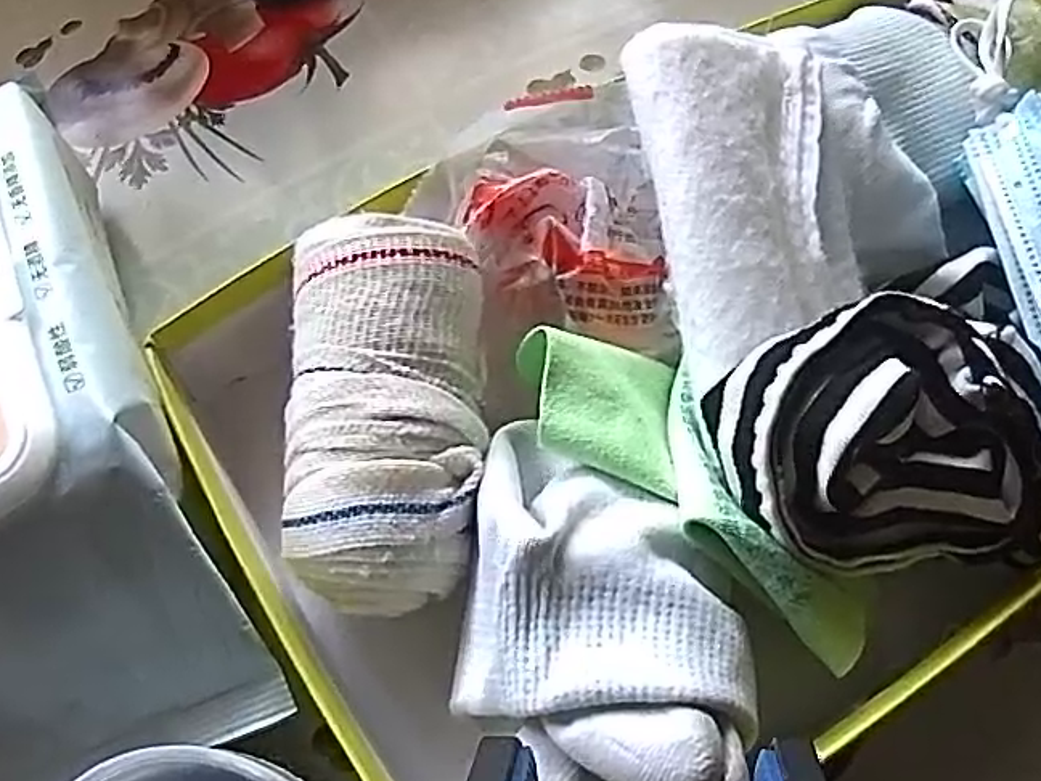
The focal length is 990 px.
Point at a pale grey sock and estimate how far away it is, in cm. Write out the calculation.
Pixel: (604, 637)
Endpoints: (457, 664), (754, 670)
Size in pixels = sqrt((754 - 457)**2 + (670 - 664)**2) = 297 px
Physical size ~ 5.5 cm
Distance from the camera = focal length * physical size / size in pixels = 990 * 5.5 / 297 = 18.3 cm
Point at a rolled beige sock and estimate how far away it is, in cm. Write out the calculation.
Pixel: (379, 405)
Endpoints: (379, 618), (395, 217)
Size in pixels = sqrt((395 - 379)**2 + (618 - 217)**2) = 401 px
Physical size ~ 8.2 cm
Distance from the camera = focal length * physical size / size in pixels = 990 * 8.2 / 401 = 20.2 cm
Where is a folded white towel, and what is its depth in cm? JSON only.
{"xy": [723, 180], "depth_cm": 19.4}
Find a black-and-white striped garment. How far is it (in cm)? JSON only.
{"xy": [884, 436], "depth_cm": 17.6}
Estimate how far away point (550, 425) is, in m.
0.190
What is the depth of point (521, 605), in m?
0.174
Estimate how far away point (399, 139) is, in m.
0.261
